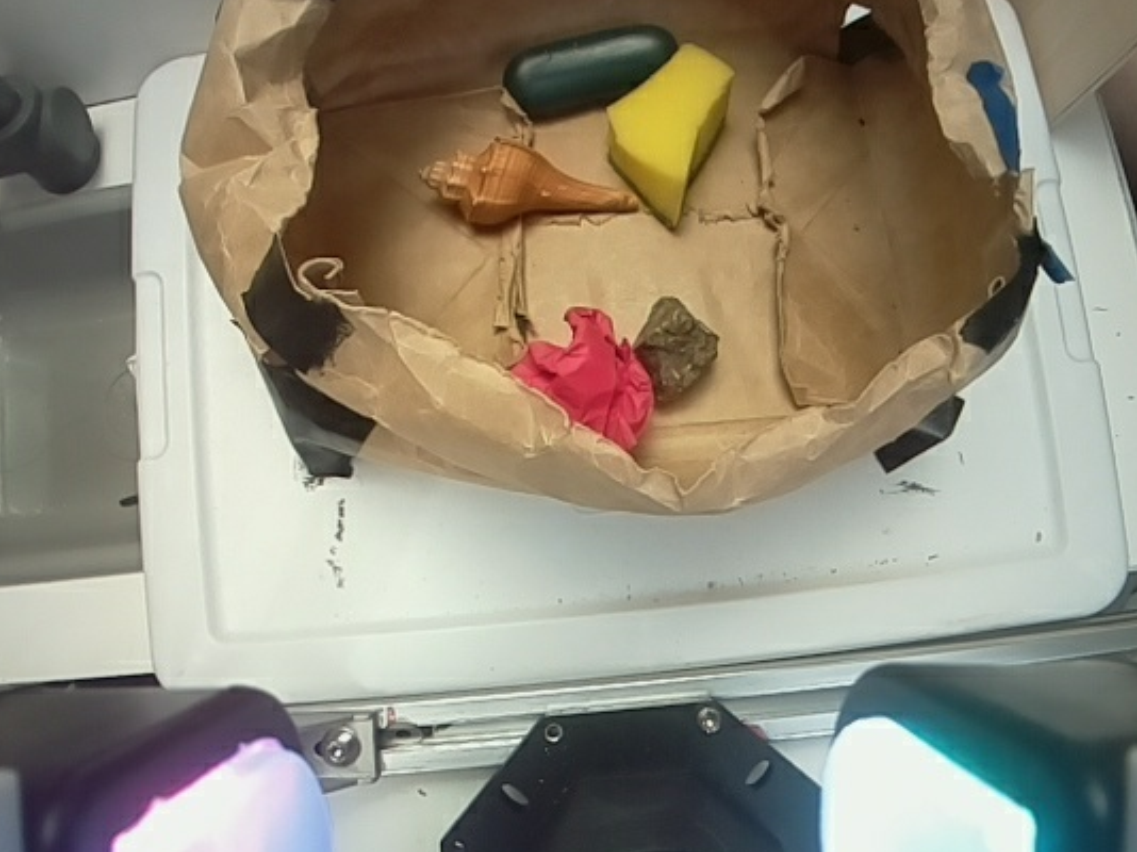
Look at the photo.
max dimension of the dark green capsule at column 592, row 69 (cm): 7.2
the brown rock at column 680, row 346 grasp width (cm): 3.0
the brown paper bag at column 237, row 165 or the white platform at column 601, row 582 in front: brown paper bag
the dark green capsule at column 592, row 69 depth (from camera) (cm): 28.4
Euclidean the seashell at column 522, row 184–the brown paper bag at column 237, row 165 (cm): 11.1
